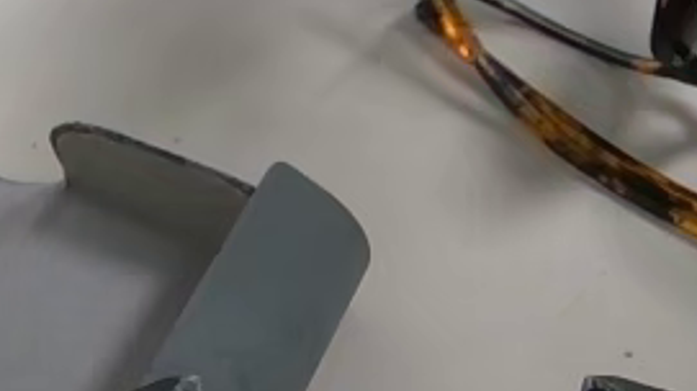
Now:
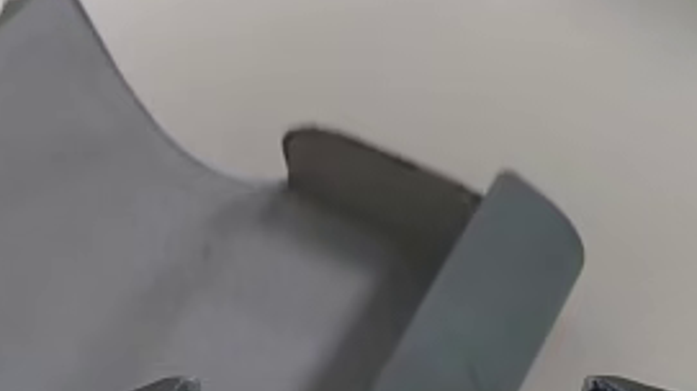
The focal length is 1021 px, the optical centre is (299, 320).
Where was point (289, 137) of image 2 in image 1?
[56, 134]
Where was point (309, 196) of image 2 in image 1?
[89, 199]
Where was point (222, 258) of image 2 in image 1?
out of view
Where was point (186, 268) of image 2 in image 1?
out of view
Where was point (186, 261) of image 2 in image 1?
out of view
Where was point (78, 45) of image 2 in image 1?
out of view
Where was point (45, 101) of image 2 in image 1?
out of view
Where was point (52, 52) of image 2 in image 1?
out of view
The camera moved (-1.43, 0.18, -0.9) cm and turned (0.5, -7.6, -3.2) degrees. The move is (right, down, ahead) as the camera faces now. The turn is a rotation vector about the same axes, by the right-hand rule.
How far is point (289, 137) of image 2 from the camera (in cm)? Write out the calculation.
Same point in image 1: (56, 134)
Lens distortion: small
Without the rotation = (56, 134) rotated by (-0.5, 7.6, 3.2) degrees = (206, 138)
Disparity in x = 206 - 289 = -83 px
Pixels from centre = 206 - 299 = -93 px
Depth = (focal length * move right - pixels from centre * move ahead) / disparity = (1021 * (-1.43) - (-93) * (-0.9)) / (-83) = (-1460.03 - 83.7) / (-83) = -1543.73 / (-83) = 18.6 cm
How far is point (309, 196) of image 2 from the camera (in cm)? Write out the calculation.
Same point in image 1: (89, 199)
Lens distortion: small
Without the rotation = (89, 199) rotated by (-0.5, 7.6, 3.2) degrees = (234, 203)
Disparity in x = 234 - 309 = -75 px
Pixels from centre = 234 - 299 = -65 px
Depth = (focal length * move right - pixels from centre * move ahead) / disparity = (1021 * (-1.43) - (-65) * (-0.9)) / (-75) = (-1460.03 - 58.5) / (-75) = -1518.53 / (-75) = 20.2 cm
